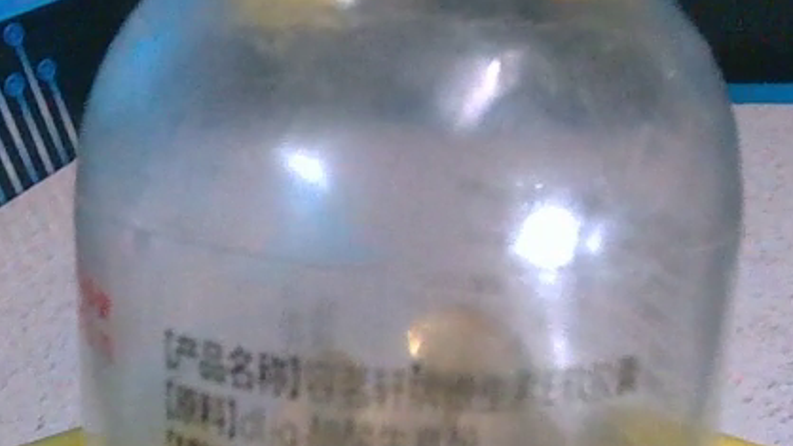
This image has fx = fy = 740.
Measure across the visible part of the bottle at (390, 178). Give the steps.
True span ~ 4.9 cm
Edges: (78, 178), (738, 178)
Span in the image = 738 - 78 = 660 px
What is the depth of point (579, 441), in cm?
4.5
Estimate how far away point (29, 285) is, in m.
0.49
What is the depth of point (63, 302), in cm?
46.2
